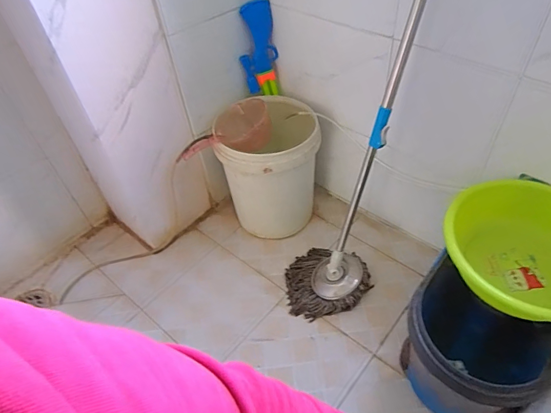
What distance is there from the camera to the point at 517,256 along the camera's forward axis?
0.82 m

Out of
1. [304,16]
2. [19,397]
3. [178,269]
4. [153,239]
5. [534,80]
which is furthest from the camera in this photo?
[153,239]

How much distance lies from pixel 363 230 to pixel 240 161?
1.651 feet

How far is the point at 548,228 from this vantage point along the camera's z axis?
2.654 ft

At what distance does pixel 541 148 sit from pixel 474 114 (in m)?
0.16

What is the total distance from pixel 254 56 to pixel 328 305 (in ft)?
2.49

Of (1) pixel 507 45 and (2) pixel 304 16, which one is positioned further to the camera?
(2) pixel 304 16

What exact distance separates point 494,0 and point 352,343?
2.790 ft

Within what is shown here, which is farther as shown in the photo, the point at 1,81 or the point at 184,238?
the point at 184,238

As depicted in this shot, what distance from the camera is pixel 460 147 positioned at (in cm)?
92.2

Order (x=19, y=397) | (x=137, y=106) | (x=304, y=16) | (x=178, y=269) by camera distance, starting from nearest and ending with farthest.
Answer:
(x=19, y=397) → (x=304, y=16) → (x=137, y=106) → (x=178, y=269)

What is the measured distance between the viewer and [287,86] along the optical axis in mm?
1187

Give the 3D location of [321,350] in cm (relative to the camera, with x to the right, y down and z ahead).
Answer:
(12.2, 38.3, 100.7)

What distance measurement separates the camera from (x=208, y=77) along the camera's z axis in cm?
112.6

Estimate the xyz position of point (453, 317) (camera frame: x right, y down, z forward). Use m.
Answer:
(0.478, 0.298, 0.986)

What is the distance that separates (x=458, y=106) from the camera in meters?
0.86

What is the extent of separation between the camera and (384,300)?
109.5 centimetres

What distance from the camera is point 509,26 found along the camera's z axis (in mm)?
689

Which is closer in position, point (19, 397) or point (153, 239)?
point (19, 397)

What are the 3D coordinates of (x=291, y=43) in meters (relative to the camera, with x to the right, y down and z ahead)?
(0.047, -0.467, 1.098)

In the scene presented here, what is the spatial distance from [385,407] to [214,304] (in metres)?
0.55

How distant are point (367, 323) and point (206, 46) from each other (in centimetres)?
88.6

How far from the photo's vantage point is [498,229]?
2.809 ft
